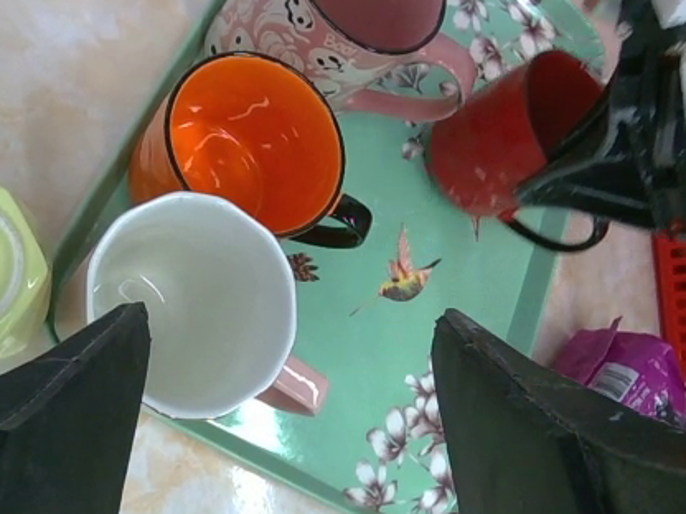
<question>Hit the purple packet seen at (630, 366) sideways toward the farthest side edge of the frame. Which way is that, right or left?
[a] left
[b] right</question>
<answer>[a] left</answer>
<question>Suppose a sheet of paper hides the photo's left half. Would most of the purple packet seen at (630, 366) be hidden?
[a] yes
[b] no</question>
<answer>[b] no</answer>
